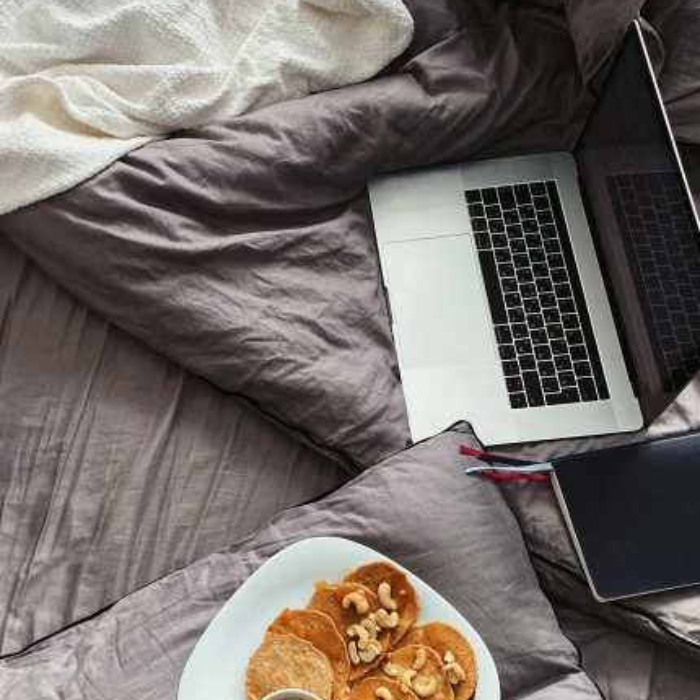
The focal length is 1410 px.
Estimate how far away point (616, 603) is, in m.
1.420
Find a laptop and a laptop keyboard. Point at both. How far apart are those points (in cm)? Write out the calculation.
Laptop: pixel (552, 277), depth: about 155.9 cm
Laptop keyboard: pixel (536, 297), depth: about 154.9 cm
Gap in the image plane: about 2.9 cm
Depth gap = 155.9 - 154.9 = 1.0 cm
Distance = sqrt(gap in the image plane^2 + depth gap^2) = sqrt(2.9^2 + 1.0^2) = 3.1 cm
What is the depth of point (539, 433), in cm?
148.8
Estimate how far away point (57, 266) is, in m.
1.491
